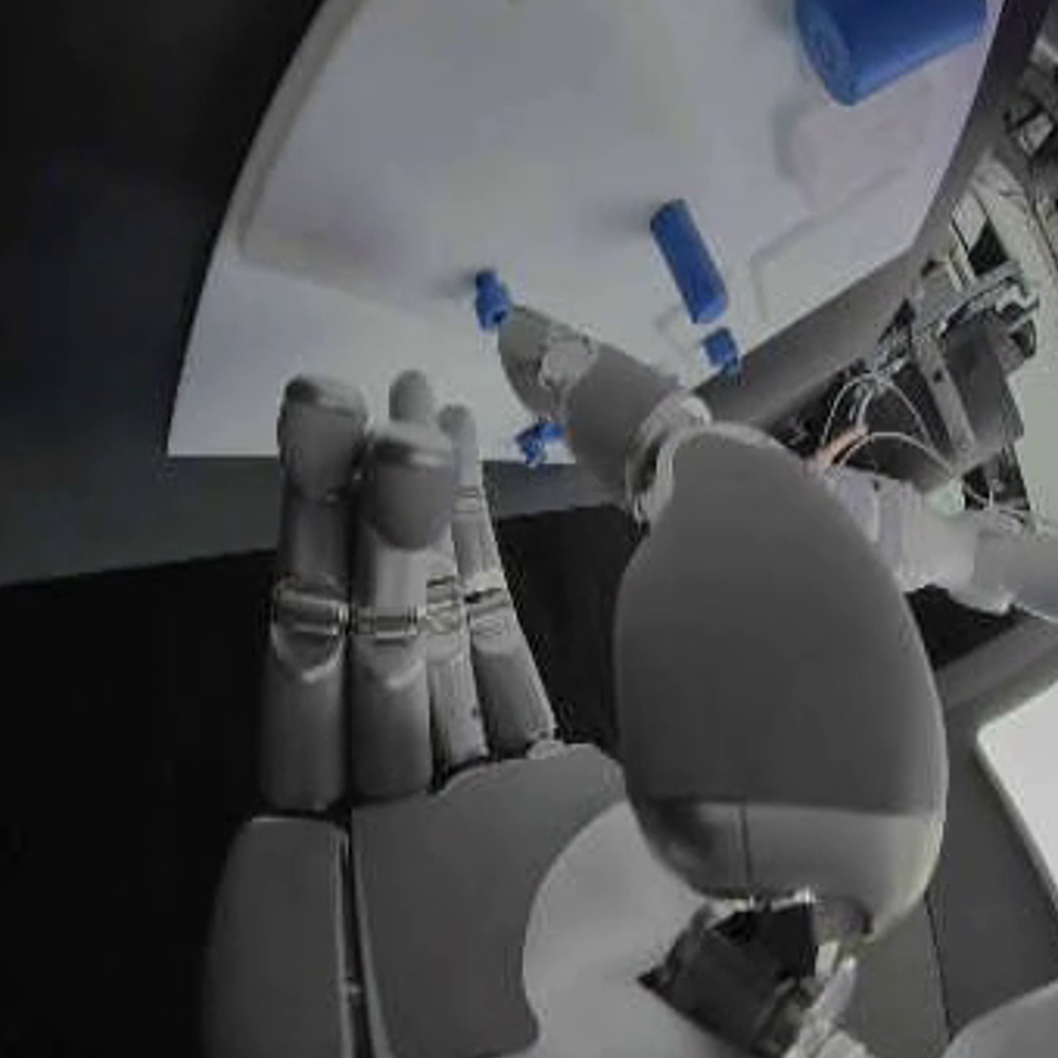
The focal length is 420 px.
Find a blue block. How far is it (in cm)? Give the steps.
Location: (676, 231)
Opposite edges: (665, 205), (716, 319)
Size in pixels = √((716 - 665)² + (319 - 205)²) = 125 px
Real size ≈ 4.2 cm
Distance from the camera = focal length · real size / size in pixels = 420 · 4.2 / 125 = 14.1 cm
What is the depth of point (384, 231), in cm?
10.7
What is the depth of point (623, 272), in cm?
18.7
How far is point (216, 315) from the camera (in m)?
0.100
